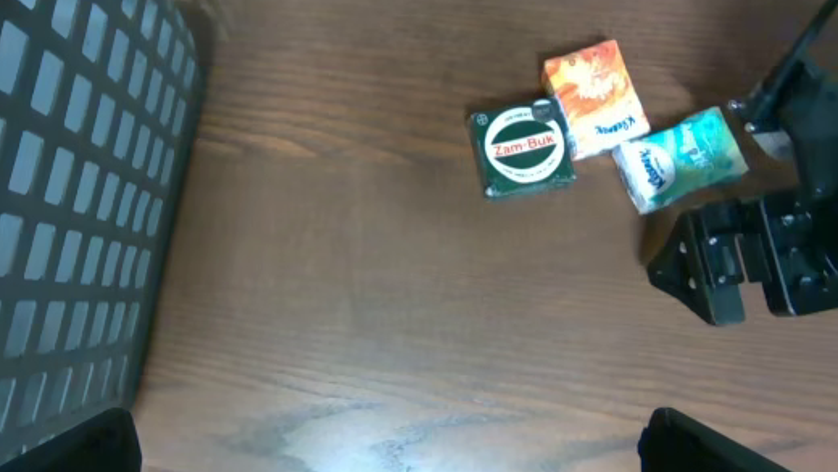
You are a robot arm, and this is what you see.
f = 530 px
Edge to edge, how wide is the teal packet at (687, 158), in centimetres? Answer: approximately 4.4 centimetres
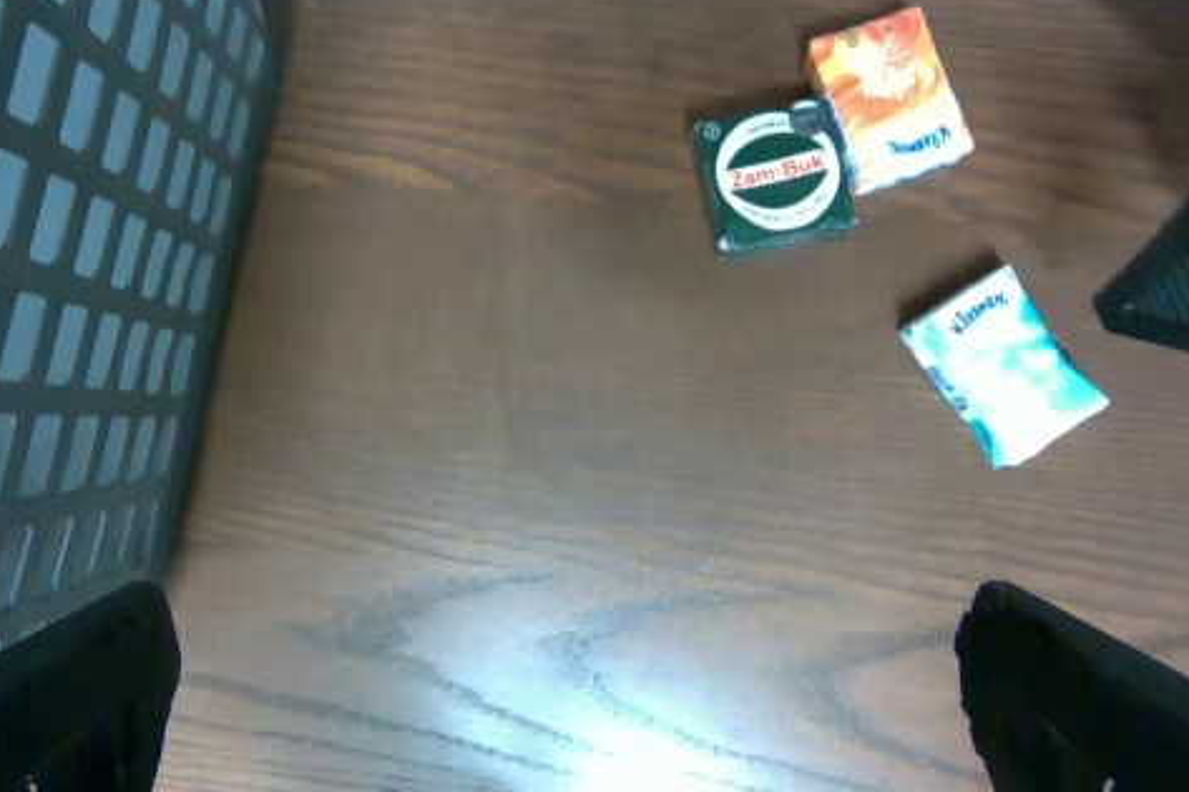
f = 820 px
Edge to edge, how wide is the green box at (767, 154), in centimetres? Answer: approximately 6.6 centimetres
